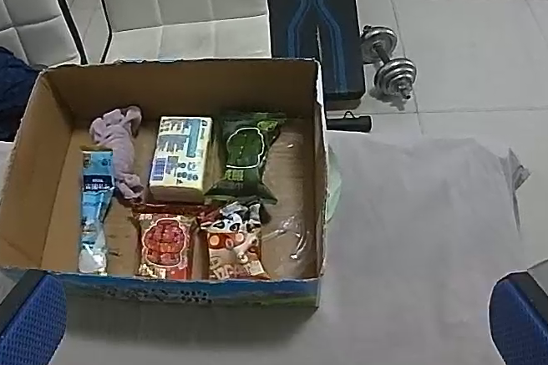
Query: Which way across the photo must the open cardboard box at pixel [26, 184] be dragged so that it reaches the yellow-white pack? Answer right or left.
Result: Right.
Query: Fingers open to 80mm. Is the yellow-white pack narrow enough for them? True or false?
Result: True.
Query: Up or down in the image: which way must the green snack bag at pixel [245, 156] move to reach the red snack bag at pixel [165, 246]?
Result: Down.
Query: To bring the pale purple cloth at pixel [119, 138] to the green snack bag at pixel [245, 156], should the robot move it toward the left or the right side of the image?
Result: Right.
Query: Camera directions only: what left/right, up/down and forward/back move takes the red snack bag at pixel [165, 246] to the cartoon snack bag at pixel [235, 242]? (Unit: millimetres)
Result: Right by 76mm / up by 11mm / back by 19mm.
